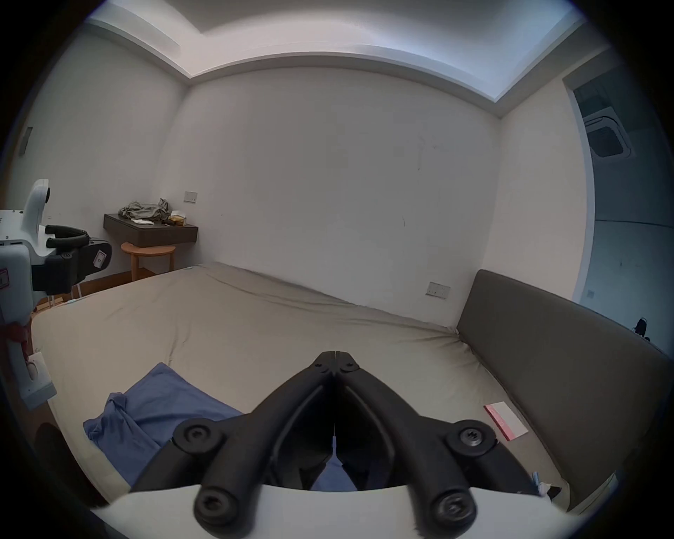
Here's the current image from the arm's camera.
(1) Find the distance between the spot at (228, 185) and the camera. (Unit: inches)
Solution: about 54.0 in
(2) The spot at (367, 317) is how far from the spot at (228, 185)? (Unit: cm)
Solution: about 146.1 cm
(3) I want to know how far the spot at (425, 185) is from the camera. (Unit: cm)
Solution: about 121.5 cm
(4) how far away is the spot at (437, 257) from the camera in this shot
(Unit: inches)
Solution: about 50.6 in
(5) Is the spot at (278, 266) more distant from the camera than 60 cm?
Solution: yep
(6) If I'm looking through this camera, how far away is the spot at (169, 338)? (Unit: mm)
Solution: about 519 mm
